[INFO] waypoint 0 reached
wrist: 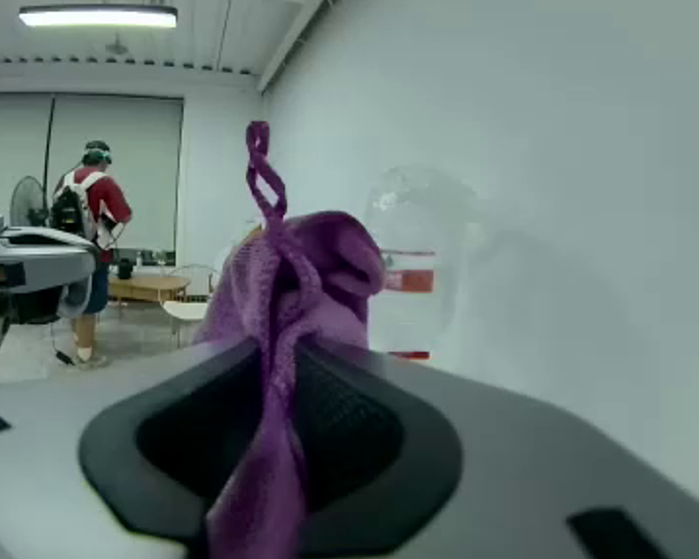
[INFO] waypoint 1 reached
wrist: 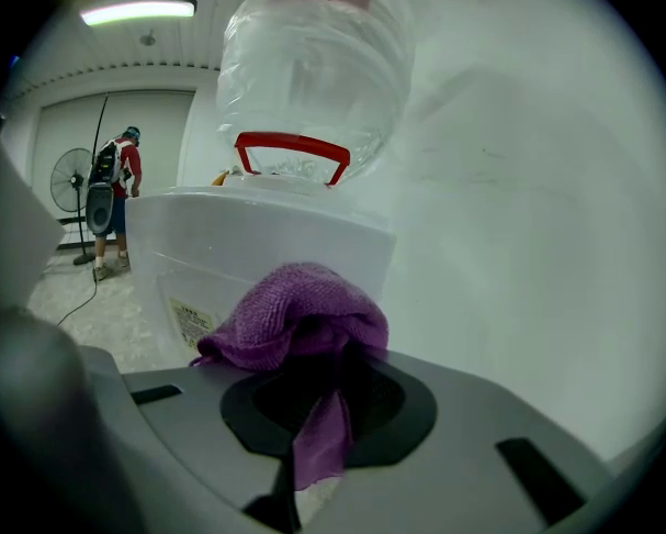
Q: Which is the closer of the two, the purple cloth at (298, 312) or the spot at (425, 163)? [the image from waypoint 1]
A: the purple cloth at (298, 312)
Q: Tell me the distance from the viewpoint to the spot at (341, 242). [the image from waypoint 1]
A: 4.0 inches
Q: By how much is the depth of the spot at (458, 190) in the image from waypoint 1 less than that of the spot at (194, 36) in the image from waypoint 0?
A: 69.1 inches
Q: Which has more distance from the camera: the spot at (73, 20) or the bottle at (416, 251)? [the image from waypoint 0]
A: the spot at (73, 20)
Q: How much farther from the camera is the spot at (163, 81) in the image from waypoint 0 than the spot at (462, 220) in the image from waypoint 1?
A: 91.4 inches
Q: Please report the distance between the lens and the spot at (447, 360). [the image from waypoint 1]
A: 11.2 inches
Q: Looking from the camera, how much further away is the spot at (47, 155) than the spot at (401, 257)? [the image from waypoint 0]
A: 58.3 inches
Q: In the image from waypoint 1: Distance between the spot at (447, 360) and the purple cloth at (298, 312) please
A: 14.6 inches
